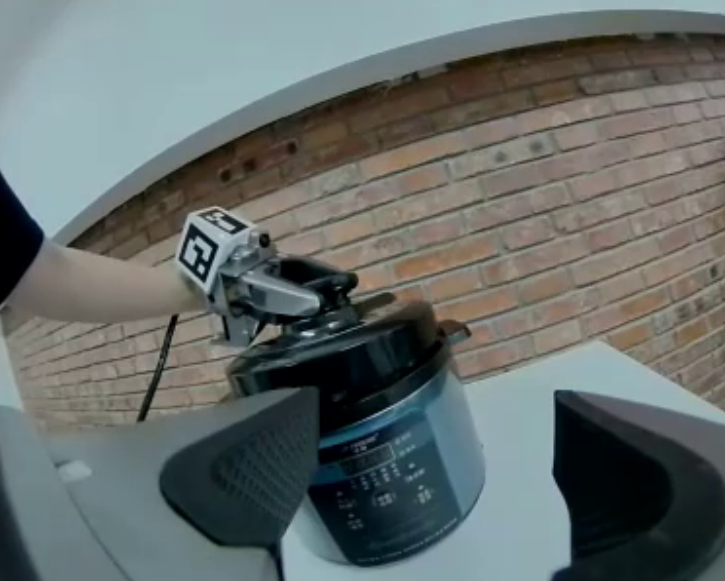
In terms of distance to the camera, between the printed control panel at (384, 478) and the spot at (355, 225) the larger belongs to the spot at (355, 225).
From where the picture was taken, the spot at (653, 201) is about 44.2 cm away.
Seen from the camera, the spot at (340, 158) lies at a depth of 62.6 cm.
